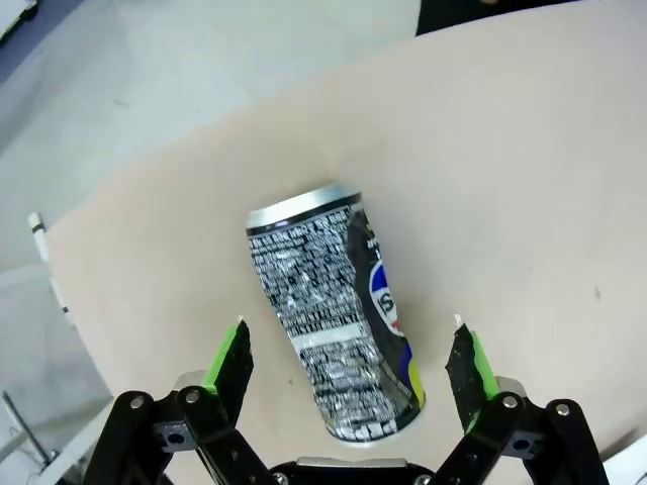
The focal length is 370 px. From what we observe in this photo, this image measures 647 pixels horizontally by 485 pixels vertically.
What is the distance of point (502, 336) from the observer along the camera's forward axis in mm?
183

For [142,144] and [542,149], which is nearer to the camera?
[542,149]

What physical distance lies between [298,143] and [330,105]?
0.081ft

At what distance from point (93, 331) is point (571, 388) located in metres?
0.31

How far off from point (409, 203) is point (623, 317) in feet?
0.54

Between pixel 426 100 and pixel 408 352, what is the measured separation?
0.12 m

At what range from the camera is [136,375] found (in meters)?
0.21

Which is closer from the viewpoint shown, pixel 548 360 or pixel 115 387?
pixel 548 360

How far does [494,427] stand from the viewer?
82mm

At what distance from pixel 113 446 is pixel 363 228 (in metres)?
0.12

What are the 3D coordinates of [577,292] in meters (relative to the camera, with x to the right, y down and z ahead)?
(0.147, 0.026, 0.176)

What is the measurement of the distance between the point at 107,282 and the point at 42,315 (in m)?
1.47

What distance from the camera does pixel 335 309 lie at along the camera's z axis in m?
0.14

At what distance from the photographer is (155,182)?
18.5 cm

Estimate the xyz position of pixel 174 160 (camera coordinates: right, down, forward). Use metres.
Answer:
(-0.080, -0.047, 0.182)

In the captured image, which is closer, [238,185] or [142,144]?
[238,185]

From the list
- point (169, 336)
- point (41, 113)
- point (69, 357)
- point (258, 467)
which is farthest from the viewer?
point (69, 357)

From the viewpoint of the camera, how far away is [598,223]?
0.17m

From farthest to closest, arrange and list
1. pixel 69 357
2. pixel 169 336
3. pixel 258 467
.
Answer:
1. pixel 69 357
2. pixel 169 336
3. pixel 258 467

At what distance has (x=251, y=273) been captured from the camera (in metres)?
0.19

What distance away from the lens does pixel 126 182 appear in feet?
0.61

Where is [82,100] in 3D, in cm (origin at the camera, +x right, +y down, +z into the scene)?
(-87.7, -53.6, 105.6)

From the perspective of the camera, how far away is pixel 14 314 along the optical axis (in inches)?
48.07
